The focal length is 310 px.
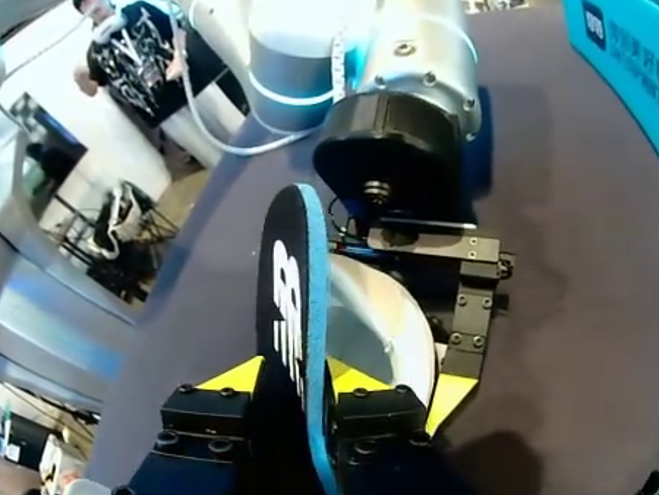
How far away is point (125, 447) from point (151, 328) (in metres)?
0.165

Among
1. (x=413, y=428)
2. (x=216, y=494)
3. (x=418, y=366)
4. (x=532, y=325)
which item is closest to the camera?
(x=216, y=494)

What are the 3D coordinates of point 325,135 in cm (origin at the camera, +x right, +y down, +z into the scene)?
(-0.1, -5.1, 13.3)

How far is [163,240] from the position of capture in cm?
219.0

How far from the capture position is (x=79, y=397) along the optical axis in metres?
0.495

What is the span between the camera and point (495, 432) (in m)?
0.140

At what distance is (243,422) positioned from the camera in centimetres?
7.1

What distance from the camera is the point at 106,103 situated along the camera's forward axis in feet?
6.883

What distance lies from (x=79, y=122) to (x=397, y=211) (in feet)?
9.830

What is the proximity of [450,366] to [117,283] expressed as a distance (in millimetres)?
2270

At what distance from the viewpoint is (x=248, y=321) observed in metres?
0.279

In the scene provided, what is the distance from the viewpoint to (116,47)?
992 millimetres

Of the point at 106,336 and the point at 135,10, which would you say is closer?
the point at 106,336

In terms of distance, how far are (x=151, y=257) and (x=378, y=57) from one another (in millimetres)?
2361

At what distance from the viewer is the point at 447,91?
173mm

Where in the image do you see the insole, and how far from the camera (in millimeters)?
(296, 309), 93 millimeters

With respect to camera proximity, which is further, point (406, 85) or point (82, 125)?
point (82, 125)

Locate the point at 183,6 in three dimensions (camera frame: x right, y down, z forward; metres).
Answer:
(-0.199, -0.353, 0.308)
